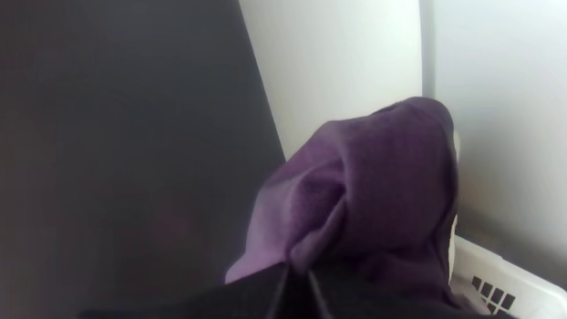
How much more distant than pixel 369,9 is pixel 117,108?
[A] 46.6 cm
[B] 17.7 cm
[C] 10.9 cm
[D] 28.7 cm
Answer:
[B]
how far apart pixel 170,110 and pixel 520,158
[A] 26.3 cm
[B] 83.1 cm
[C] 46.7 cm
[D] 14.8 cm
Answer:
[B]
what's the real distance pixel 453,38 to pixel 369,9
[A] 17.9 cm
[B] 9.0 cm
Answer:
[A]
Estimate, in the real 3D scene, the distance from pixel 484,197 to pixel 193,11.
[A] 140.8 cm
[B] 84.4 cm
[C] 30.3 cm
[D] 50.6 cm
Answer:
[B]
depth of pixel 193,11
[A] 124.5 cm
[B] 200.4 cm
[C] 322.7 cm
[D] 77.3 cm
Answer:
[D]
